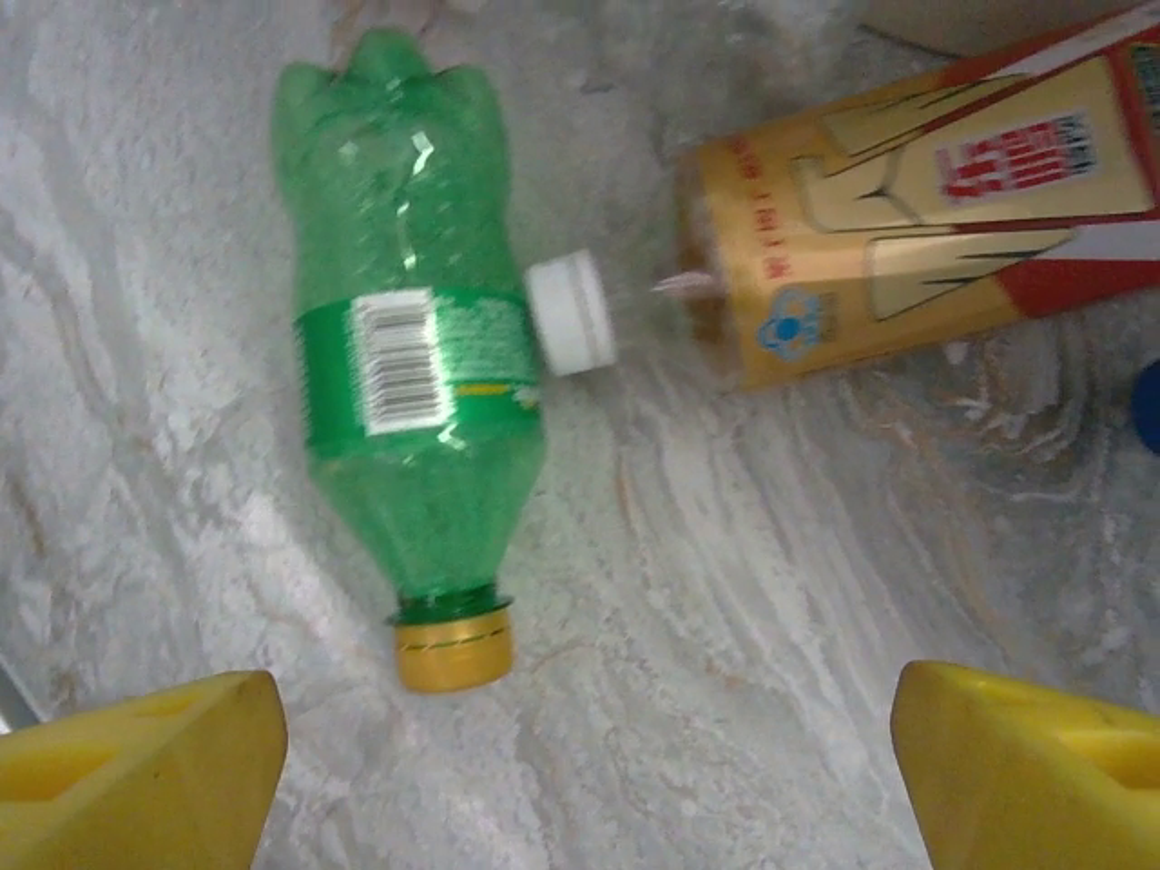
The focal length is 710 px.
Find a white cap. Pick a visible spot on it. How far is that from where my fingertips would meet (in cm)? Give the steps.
Where the fingertips would meet: at (590, 703), depth: about 9.3 cm
White cap: at (571, 314), depth: about 17.2 cm
Ahead = object depth - fingertip depth = 17.2 - 9.3 = 7.9 cm
Right of the fingertips: about -0.4 cm
Down from the fingertips: about -6.5 cm
Distance = sqrt(ahead^2 + right^2 + down^2) = sqrt(7.9^2 + (-0.4)^2 + (-6.5)^2) = 10.2 cm
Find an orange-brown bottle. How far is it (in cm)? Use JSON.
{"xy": [925, 198], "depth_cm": 15.3}
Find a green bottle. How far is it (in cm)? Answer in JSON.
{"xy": [408, 388], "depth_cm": 15.7}
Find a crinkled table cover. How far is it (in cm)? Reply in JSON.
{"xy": [780, 580], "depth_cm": 21.1}
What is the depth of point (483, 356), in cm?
16.4
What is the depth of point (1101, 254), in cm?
15.6
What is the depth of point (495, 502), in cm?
17.2
